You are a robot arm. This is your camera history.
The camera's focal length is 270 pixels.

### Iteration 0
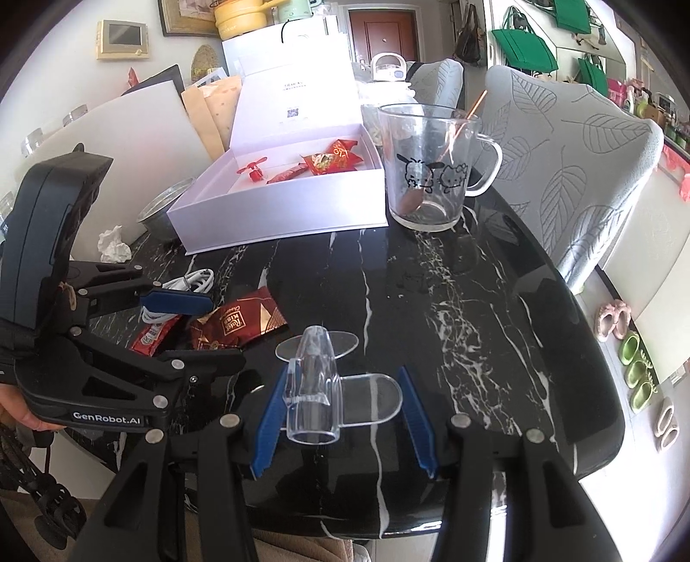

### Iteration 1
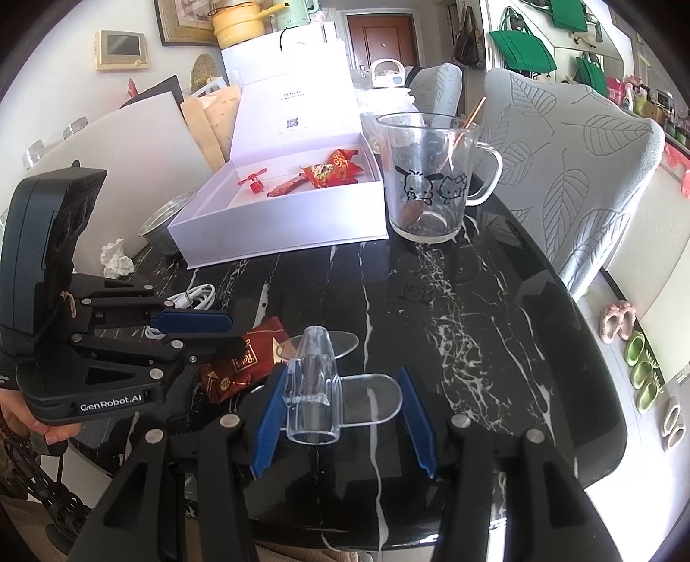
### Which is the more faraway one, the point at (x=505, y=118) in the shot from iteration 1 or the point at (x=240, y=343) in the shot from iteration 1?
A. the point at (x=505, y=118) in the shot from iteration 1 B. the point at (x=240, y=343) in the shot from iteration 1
A

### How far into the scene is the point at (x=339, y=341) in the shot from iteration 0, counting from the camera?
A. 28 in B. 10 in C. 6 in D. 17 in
C

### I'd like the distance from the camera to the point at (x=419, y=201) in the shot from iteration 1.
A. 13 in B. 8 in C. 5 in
B

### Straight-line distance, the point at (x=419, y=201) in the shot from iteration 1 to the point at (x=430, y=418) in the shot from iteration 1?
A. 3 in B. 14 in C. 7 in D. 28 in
C

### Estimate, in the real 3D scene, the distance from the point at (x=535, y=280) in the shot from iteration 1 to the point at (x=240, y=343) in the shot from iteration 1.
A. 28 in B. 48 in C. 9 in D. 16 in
C

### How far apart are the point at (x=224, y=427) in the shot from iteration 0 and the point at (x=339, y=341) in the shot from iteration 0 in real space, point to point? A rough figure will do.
3 in.

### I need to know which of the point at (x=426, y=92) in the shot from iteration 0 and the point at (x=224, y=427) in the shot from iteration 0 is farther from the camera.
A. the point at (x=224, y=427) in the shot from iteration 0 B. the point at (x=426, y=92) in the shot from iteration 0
B

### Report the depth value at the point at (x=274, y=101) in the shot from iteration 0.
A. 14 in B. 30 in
A

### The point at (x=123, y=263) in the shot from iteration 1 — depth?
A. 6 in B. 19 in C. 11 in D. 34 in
C

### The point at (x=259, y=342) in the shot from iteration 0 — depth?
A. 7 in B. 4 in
A

